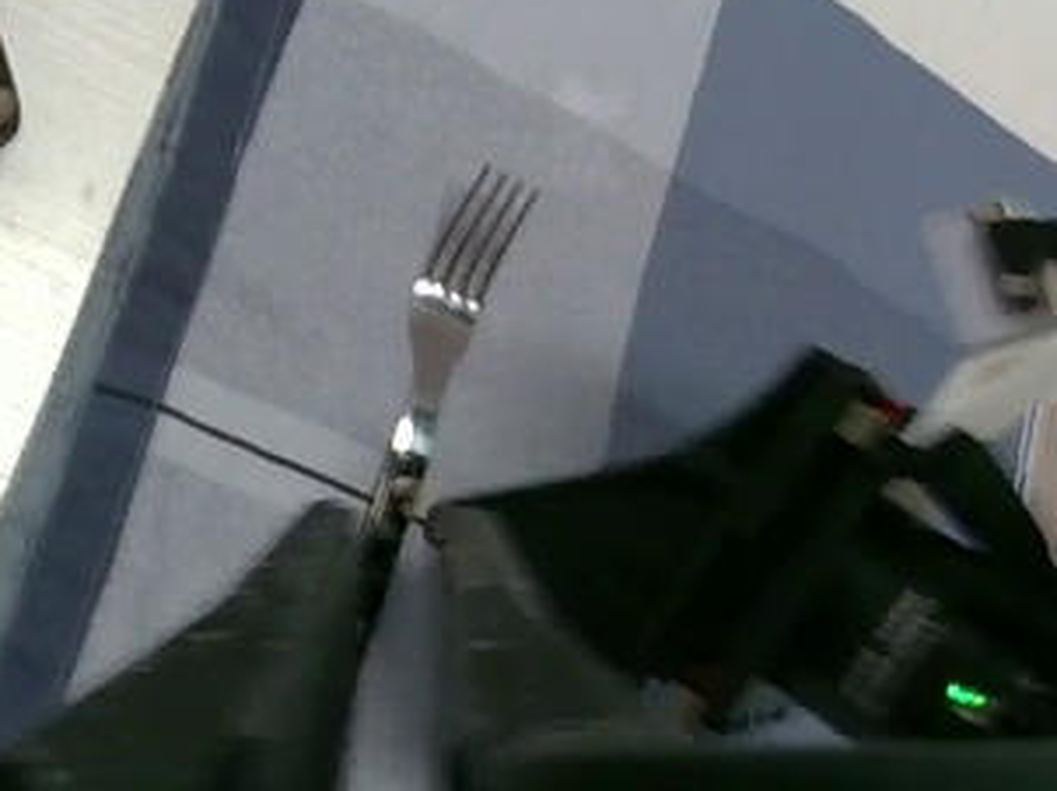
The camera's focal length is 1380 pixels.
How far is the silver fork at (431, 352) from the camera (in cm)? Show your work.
Real size ≈ 13.3 cm
Edge pixels: (365, 525), (501, 173)
Apparent size = √((501 - 365)² + (525 - 173)²) = 377 px
Depth = focal length · real size / apparent size = 1380 · 13.3 / 377 = 48.7 cm
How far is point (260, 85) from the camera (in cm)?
44.2
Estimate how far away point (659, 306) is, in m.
0.506
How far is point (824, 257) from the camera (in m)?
0.548
